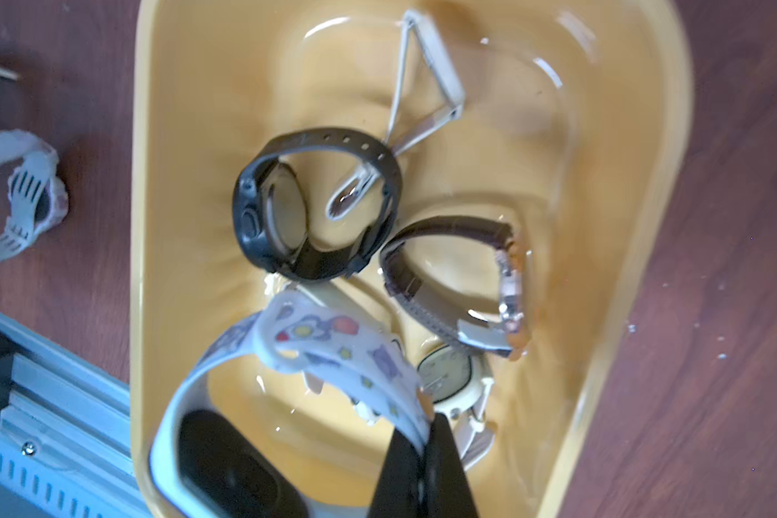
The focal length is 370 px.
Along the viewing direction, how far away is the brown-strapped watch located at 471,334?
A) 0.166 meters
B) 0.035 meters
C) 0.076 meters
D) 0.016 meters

A

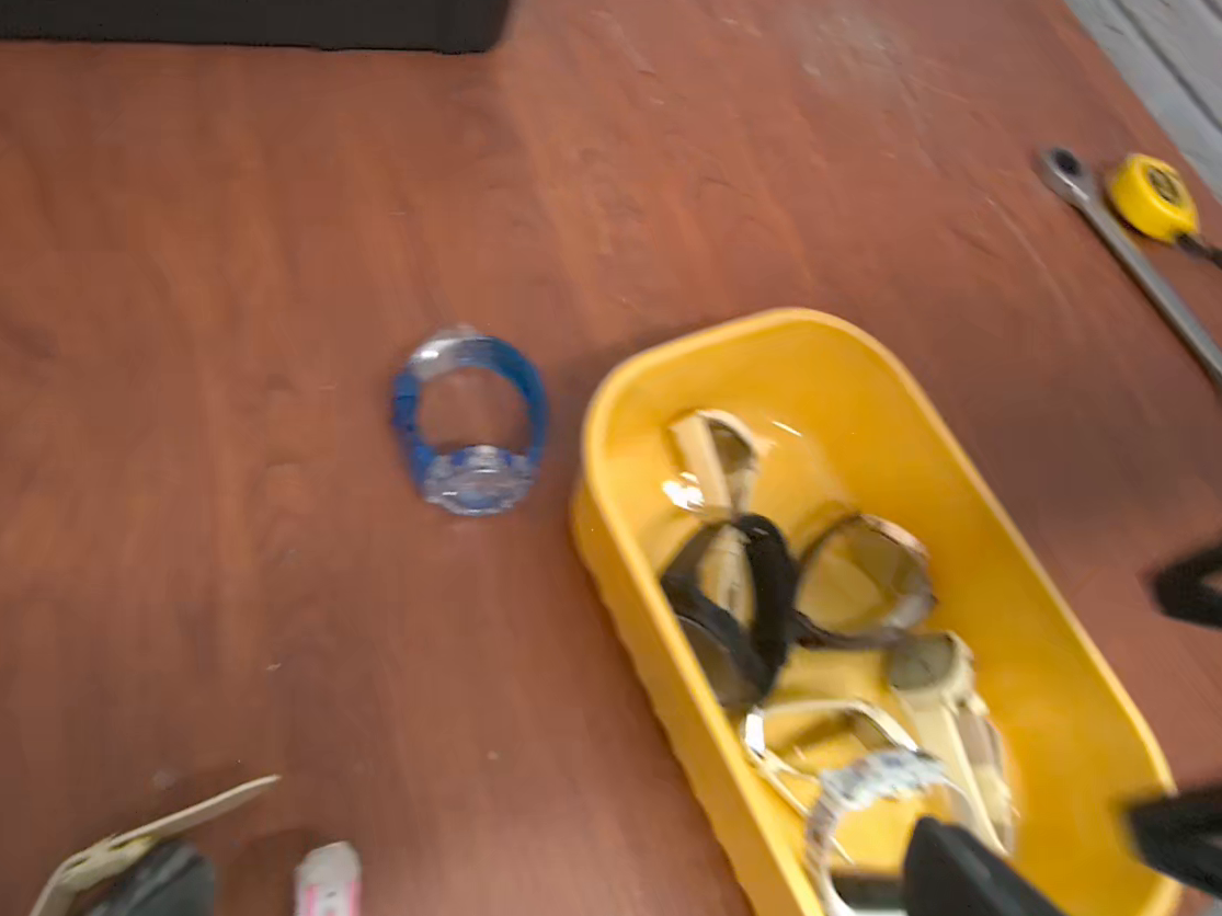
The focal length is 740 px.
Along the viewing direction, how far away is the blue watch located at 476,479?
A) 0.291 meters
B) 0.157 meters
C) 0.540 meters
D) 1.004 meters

A

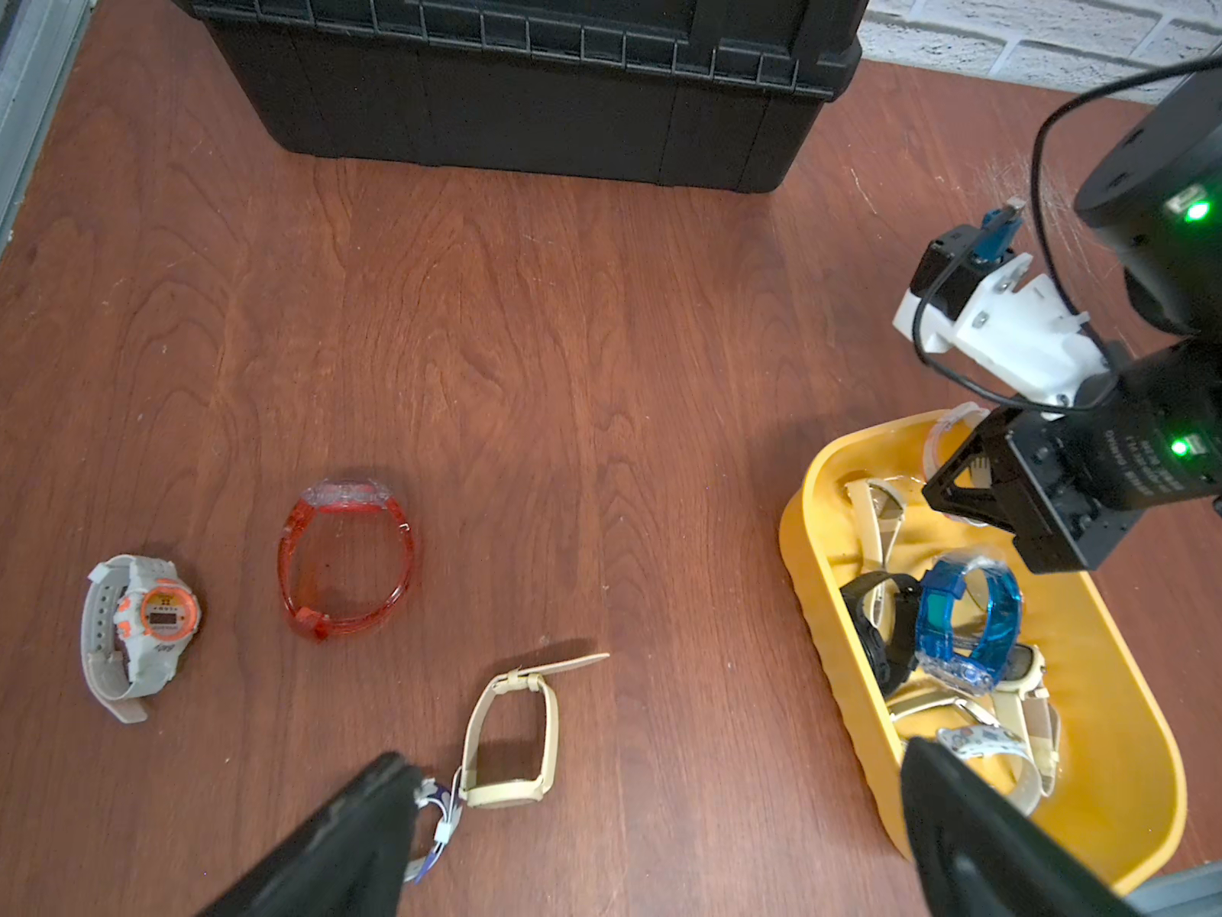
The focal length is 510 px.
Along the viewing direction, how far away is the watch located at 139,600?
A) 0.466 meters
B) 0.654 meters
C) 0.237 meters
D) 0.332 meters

C

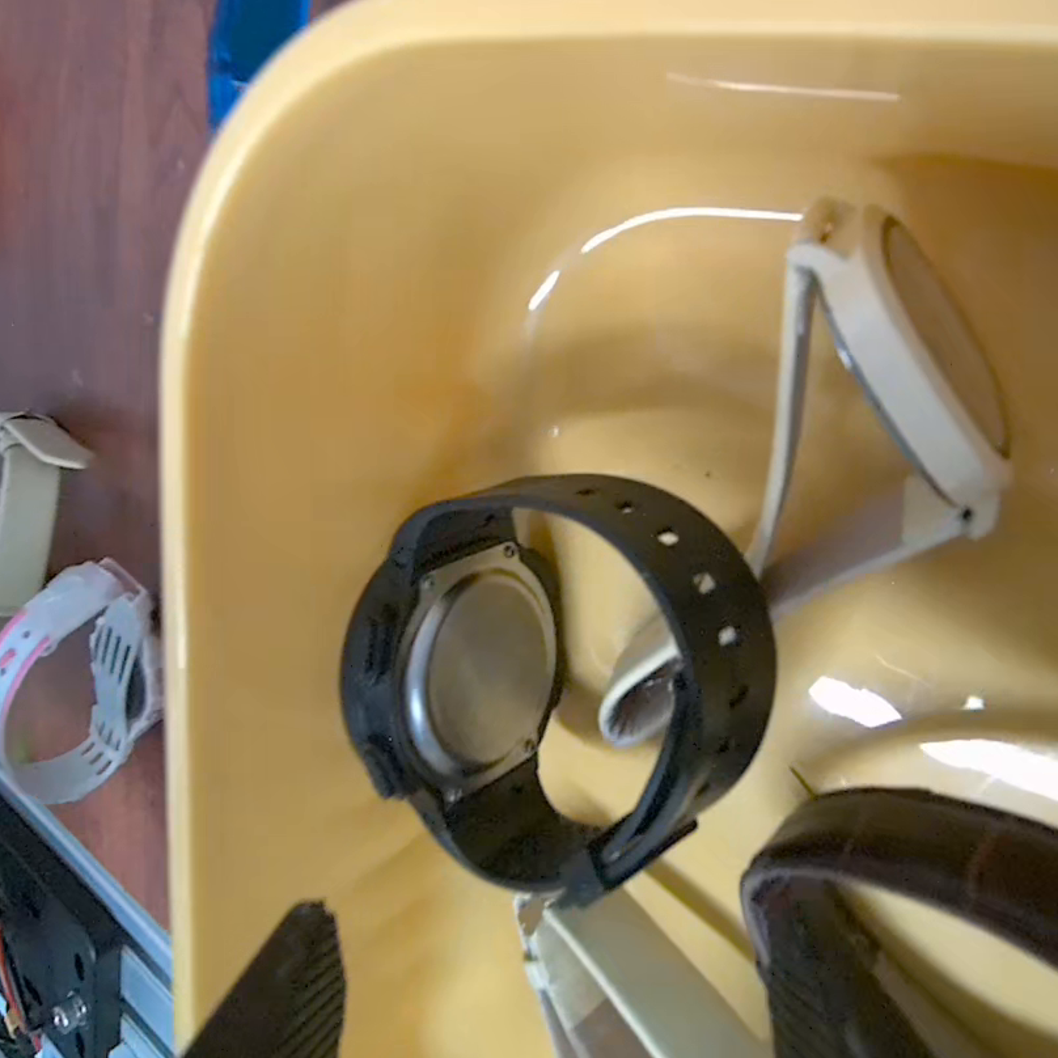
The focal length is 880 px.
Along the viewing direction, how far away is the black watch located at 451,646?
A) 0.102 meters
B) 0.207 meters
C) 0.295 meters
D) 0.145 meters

D

